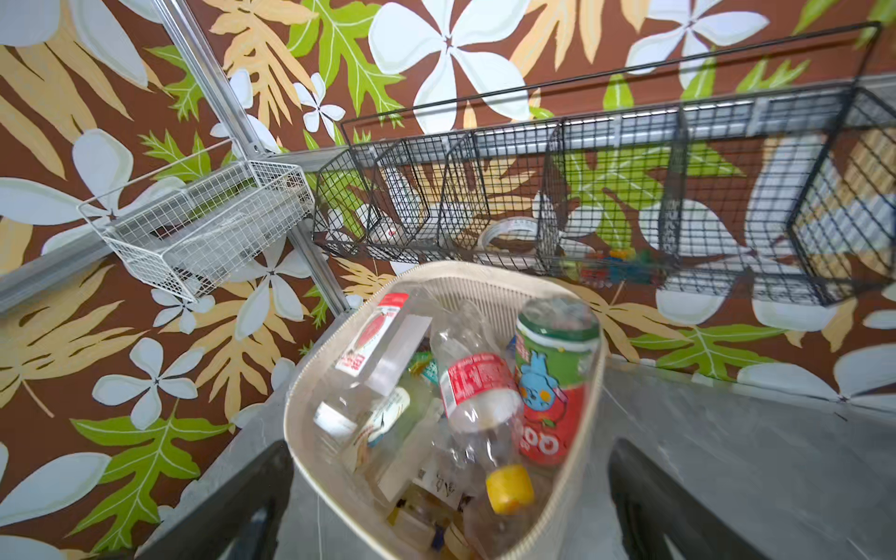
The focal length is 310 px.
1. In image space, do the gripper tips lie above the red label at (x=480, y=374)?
No.
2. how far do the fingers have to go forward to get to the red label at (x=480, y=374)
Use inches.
4.9 inches.
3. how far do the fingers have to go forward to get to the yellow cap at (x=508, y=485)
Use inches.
3.0 inches.
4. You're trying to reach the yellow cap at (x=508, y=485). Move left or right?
Right.
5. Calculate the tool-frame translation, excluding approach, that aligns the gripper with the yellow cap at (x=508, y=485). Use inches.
Right 1.7 inches, down 5.2 inches.
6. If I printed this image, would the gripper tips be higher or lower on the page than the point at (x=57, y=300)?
Lower.
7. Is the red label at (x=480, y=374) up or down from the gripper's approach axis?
Down.
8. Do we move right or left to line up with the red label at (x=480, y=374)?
Right.
